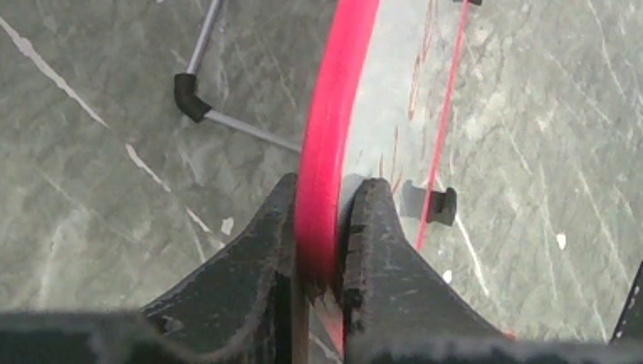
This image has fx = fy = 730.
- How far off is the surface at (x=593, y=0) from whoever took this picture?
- 22.3in
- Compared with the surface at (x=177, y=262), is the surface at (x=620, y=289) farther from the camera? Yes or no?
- yes
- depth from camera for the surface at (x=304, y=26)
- 16.0in
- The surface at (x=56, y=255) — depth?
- 12.6in
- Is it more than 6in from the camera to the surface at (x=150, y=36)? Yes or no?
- yes
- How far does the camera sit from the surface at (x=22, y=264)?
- 12.3in
